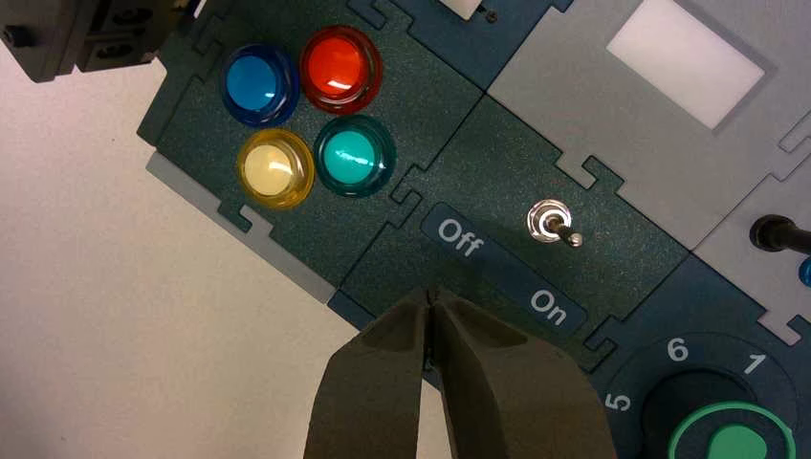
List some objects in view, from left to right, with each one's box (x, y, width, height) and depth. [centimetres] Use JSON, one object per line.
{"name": "black plastic part", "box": [0, 0, 200, 82], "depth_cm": 8.6}
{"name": "puzzle-piece task board", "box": [139, 0, 672, 459], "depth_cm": 15.9}
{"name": "blue push button", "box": [221, 44, 78, 83], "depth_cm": 15.7}
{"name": "yellow push button", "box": [237, 129, 78, 80], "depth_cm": 16.3}
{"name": "red push button", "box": [300, 26, 83, 89], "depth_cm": 15.2}
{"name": "teal push button", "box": [314, 115, 83, 82], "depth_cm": 15.7}
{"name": "metal toggle switch", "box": [527, 199, 56, 49], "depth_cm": 15.7}
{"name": "puzzle-piece task board", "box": [696, 158, 115, 186], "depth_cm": 15.4}
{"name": "black plastic part", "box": [750, 215, 61, 39], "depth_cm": 14.5}

